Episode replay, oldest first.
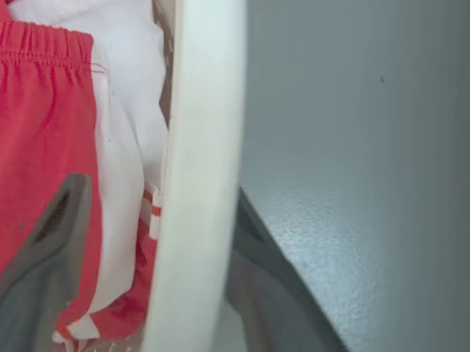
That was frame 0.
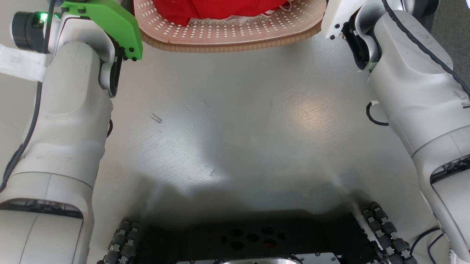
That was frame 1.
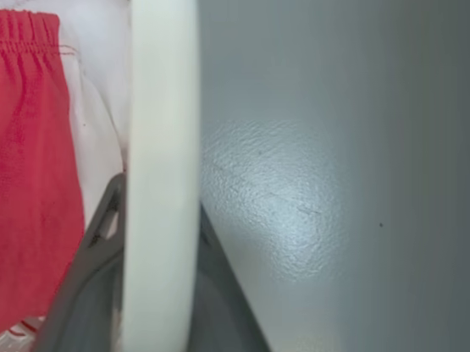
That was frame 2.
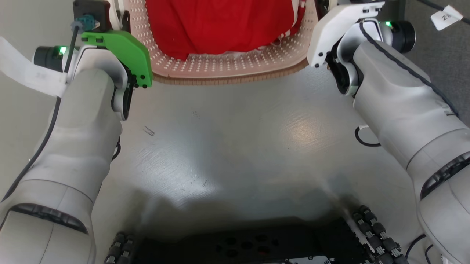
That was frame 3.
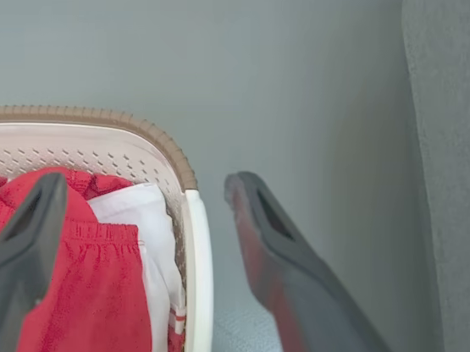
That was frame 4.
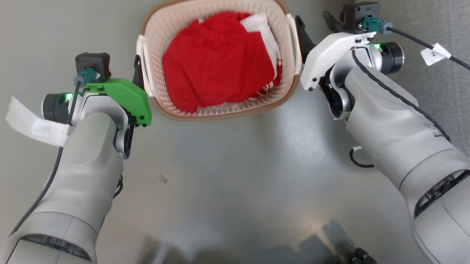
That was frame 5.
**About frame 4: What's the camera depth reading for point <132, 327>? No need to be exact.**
27 centimetres

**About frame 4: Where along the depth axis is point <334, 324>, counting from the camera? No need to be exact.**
7 centimetres

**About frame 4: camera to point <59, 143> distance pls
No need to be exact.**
28 centimetres

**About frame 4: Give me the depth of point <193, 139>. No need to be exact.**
41 centimetres

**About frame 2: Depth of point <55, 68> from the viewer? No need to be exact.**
14 centimetres

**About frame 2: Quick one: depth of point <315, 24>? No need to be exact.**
21 centimetres

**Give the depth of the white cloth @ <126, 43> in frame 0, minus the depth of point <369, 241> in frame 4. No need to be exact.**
-23 centimetres

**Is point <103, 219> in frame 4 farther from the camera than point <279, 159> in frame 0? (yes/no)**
Yes

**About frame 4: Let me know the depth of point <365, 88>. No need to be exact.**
43 centimetres

